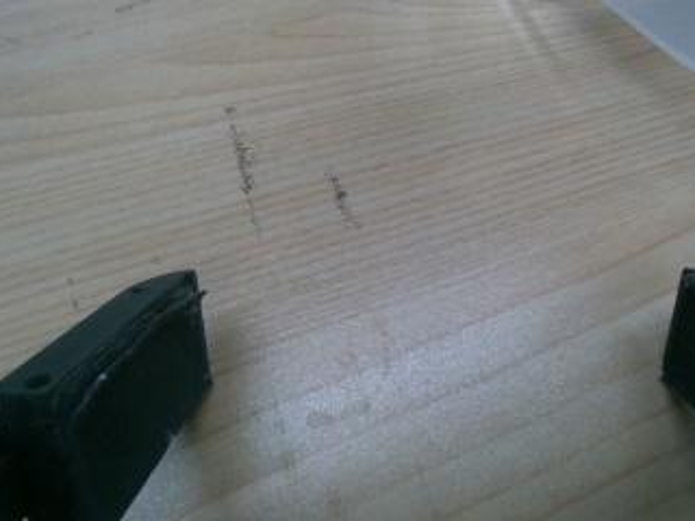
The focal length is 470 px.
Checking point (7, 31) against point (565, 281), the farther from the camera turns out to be point (7, 31).
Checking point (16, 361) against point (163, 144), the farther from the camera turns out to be point (163, 144).
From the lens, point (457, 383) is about 9.5 centimetres away.
